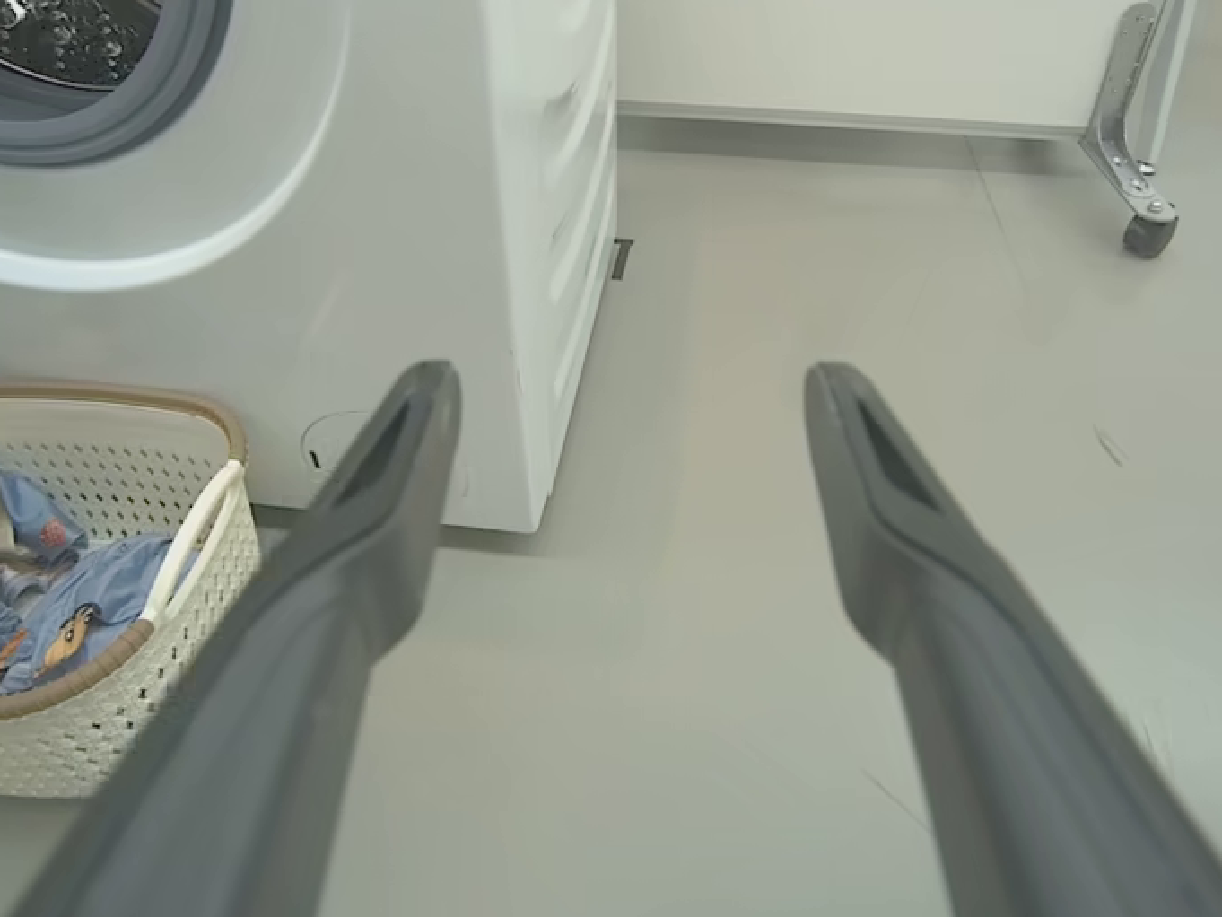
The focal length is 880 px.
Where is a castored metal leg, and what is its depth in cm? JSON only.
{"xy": [1151, 225], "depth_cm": 91.1}
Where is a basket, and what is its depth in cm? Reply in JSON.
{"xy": [131, 454], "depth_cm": 59.1}
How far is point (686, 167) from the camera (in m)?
1.113
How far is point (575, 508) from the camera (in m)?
0.677
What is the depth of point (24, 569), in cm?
59.7
